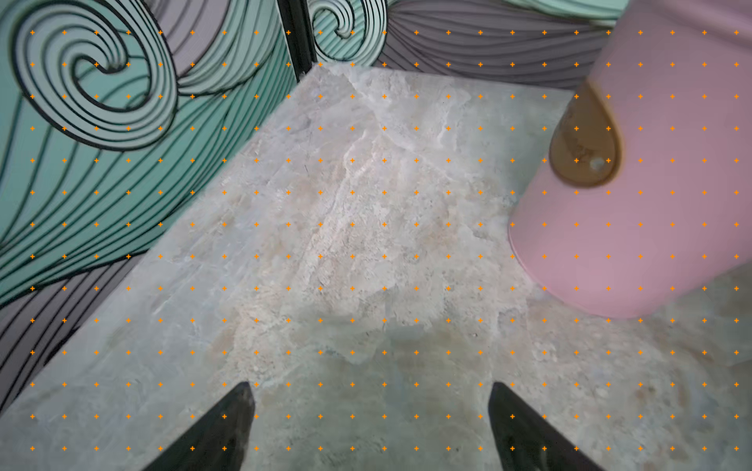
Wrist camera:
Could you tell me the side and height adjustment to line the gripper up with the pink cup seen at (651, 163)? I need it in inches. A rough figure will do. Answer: right: 4, up: 3
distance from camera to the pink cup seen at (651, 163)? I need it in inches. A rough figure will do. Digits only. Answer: 4
